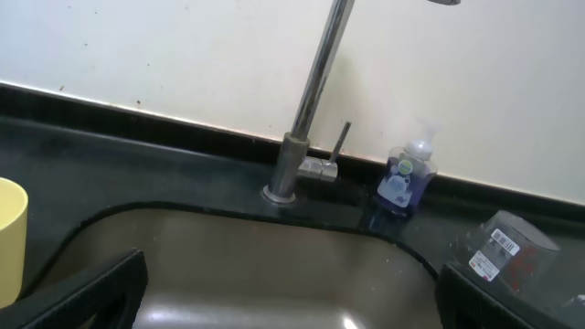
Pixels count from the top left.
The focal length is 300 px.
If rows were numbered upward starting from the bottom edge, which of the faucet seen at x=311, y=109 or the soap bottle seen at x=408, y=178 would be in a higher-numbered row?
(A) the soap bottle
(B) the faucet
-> (B) the faucet
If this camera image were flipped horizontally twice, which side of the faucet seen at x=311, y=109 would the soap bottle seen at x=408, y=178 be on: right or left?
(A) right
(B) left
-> (A) right
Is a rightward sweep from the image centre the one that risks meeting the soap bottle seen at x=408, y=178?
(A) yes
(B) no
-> (A) yes
